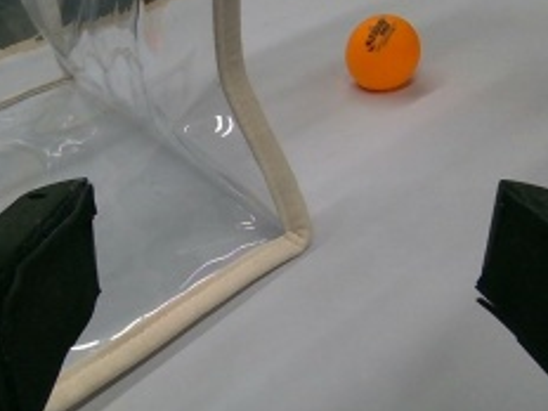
The scene depth at point x=17, y=86 is 35.5 centimetres.
The scene depth at point x=353, y=140 is 25.6 centimetres.
The scene depth at point x=440, y=166 is 23.2 centimetres.
The scene depth at point x=338, y=83 is 30.7 centimetres.
